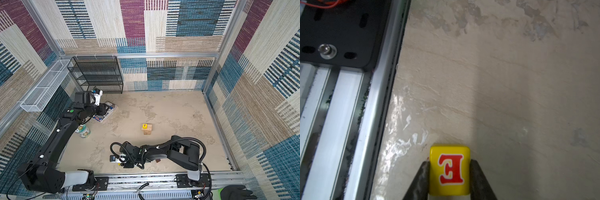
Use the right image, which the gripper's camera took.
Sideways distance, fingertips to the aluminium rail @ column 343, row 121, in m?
Estimate: 0.089 metres left.

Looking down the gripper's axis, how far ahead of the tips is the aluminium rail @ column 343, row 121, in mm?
Around 32 millimetres forward.

